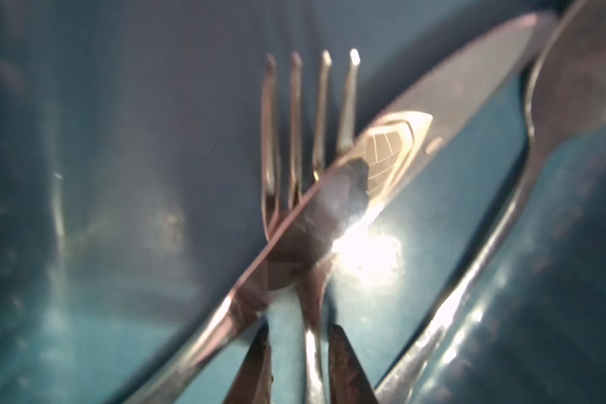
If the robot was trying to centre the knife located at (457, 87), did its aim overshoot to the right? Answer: no
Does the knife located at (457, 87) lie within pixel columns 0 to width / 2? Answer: no
